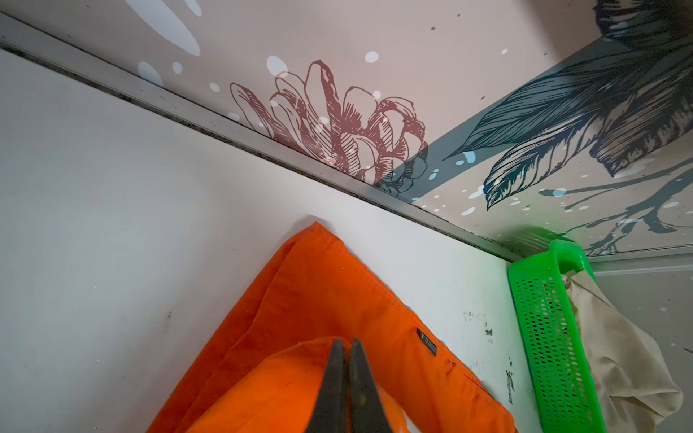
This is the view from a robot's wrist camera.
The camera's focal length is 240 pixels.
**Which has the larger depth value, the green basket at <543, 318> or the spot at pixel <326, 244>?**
The green basket at <543, 318>.

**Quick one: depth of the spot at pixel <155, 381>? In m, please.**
Approx. 0.164 m.

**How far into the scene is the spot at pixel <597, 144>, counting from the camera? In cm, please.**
Approx. 28.9 cm.

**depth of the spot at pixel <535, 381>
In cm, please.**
Approx. 46.3 cm.

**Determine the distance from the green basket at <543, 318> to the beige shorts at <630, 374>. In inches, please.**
Approx. 6.4 in.

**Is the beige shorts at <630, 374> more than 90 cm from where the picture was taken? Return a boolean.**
False

